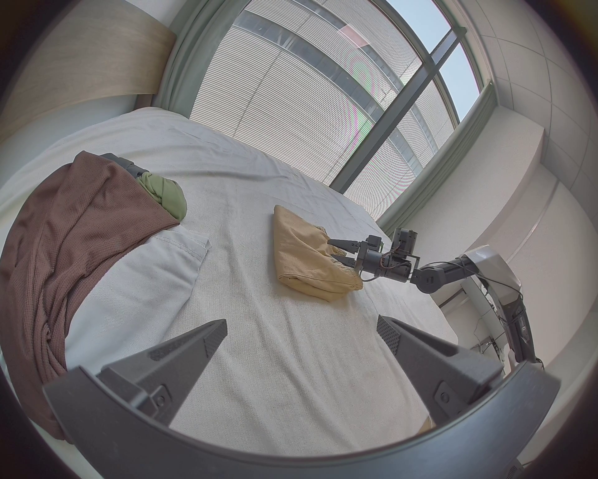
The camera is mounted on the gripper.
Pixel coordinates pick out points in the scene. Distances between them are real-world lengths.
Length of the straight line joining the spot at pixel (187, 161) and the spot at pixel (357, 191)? Just about 146.9 centimetres.
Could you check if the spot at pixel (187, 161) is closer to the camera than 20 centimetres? nope
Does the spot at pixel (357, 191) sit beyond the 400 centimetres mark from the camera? nope
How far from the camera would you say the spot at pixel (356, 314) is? 36.3 centimetres.
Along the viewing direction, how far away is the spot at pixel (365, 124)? 114.1 centimetres.
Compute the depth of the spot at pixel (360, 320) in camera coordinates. Its depth is about 35.5 centimetres.
